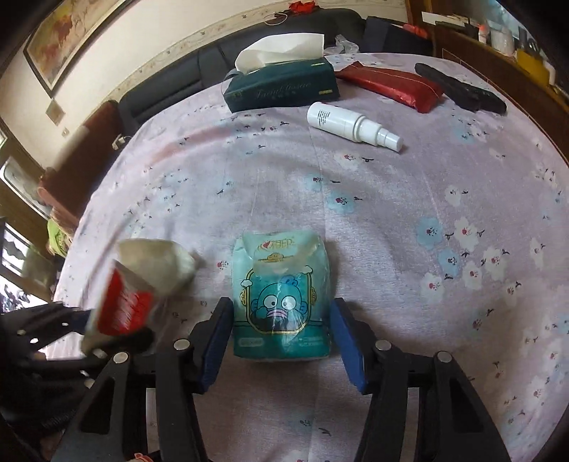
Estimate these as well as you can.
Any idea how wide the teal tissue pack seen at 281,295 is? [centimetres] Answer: Around 5.6 cm across.
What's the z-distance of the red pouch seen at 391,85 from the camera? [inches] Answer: The red pouch seen at 391,85 sits about 7.9 in away.
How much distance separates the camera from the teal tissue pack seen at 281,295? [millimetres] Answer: Close to 114 mm.
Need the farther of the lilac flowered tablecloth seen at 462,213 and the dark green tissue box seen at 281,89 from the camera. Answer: The dark green tissue box lies farther out.
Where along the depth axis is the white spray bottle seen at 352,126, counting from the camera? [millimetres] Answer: Maybe 167 mm.
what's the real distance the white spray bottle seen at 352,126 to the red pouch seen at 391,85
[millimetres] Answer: Close to 136 mm.
